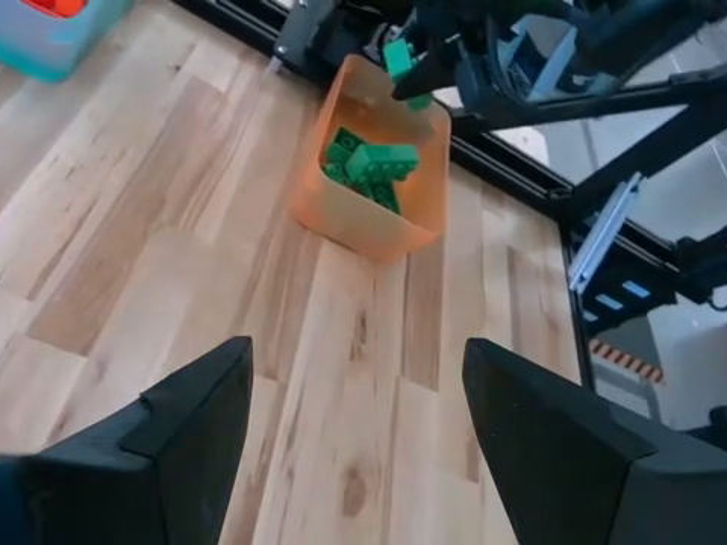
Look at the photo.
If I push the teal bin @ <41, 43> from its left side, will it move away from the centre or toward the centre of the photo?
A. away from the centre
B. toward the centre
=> B
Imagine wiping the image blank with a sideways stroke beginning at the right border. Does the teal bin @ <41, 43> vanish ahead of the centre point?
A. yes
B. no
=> B
